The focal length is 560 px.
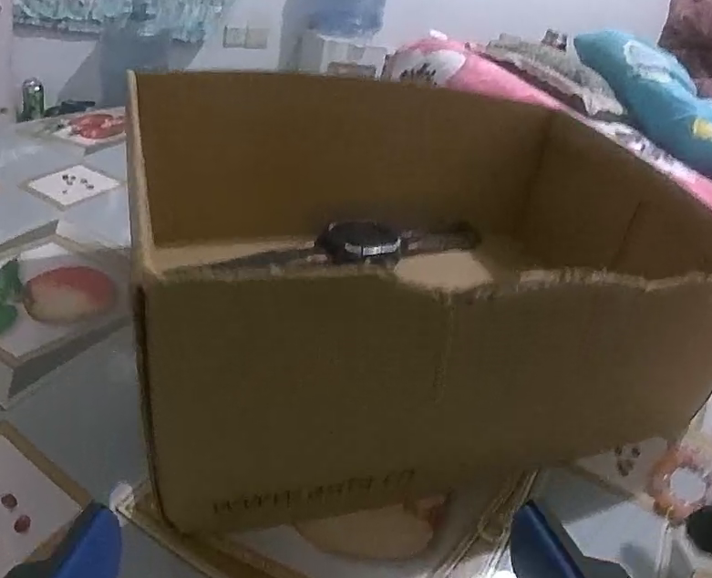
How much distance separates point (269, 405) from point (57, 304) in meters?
0.184

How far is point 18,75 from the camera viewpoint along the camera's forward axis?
174.9 cm

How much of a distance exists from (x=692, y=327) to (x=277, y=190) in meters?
0.251

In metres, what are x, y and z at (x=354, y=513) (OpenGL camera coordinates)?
(0.000, -0.087, -0.206)

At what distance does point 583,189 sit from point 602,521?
23.5cm

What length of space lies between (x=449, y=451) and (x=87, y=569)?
0.473ft

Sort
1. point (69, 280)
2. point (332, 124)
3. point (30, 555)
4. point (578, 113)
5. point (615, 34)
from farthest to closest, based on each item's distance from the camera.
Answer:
point (615, 34), point (578, 113), point (332, 124), point (69, 280), point (30, 555)

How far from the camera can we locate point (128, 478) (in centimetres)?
19.8

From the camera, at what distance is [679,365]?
0.754 feet

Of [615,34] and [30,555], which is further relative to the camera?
[615,34]

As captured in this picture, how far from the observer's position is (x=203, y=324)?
0.129 m

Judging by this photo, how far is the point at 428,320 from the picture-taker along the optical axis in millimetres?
151

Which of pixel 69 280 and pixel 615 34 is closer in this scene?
pixel 69 280

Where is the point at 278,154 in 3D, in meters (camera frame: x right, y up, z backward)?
(-0.047, 0.084, -0.338)

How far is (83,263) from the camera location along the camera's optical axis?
0.308m

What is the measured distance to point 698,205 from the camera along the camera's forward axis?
0.282 m

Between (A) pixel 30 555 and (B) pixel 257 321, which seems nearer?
(B) pixel 257 321

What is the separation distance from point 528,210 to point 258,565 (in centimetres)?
34.4

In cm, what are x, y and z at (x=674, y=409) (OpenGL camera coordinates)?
(17.3, -5.9, -26.3)

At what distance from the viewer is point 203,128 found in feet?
1.020

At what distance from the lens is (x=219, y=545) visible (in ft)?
0.600

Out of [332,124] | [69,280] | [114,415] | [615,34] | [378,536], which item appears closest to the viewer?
[378,536]

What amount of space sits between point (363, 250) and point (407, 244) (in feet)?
0.144
